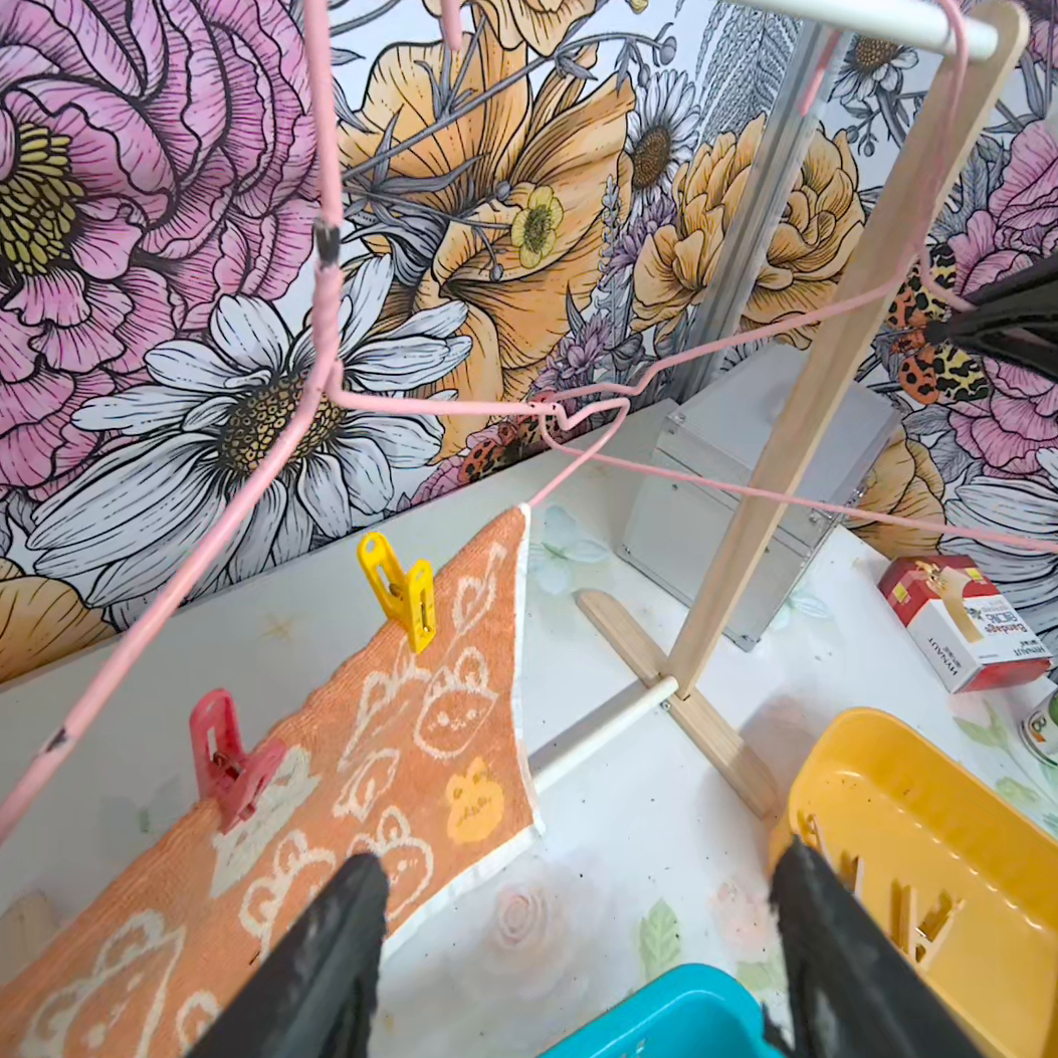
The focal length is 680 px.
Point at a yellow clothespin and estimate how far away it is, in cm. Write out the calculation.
Position in the image: (401, 590)
Edges: (379, 533), (432, 639)
Apparent size = sqrt((432 - 379)^2 + (639 - 533)^2) = 119 px
Actual size: about 4.7 cm
Distance from the camera = focal length * actual size / apparent size = 680 * 4.7 / 119 = 26.9 cm
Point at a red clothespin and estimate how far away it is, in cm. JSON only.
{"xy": [230, 760], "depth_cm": 20.3}
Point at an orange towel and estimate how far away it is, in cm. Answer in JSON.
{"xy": [377, 720], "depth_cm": 27.2}
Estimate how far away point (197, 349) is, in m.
0.426
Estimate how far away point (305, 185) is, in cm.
41.6
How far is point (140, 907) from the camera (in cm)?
19.3
